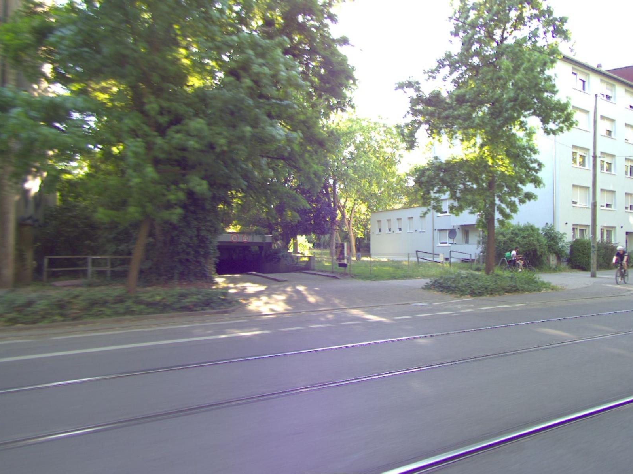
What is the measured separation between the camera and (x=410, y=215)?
135ft

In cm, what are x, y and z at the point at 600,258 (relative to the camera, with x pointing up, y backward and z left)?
(-150, -2675, -2045)

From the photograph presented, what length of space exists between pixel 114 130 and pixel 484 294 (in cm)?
1150

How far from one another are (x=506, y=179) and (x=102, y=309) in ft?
42.9

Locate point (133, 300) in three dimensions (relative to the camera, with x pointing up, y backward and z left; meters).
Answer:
(-1.46, -9.70, 4.39)

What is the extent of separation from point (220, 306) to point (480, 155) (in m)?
10.4

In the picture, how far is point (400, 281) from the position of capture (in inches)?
642

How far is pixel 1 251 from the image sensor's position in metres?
13.2

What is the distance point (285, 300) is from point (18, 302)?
6130mm

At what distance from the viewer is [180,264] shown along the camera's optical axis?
1534cm

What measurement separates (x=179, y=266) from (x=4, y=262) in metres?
5.21

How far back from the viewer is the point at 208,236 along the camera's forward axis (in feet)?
51.6

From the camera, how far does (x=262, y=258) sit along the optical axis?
30.7 metres

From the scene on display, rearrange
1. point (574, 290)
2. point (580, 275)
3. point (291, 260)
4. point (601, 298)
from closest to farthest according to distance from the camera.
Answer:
1. point (601, 298)
2. point (574, 290)
3. point (580, 275)
4. point (291, 260)

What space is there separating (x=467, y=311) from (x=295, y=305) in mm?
4591

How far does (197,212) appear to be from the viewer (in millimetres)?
15286

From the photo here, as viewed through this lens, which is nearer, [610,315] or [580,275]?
[610,315]

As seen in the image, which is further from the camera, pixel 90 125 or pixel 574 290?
pixel 574 290

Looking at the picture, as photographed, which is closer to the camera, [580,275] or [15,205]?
[15,205]

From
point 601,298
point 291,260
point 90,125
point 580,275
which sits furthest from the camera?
point 291,260

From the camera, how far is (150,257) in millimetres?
15111

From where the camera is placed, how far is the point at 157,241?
50.2 ft

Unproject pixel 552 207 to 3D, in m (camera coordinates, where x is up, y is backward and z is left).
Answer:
(2.08, -26.94, -17.01)
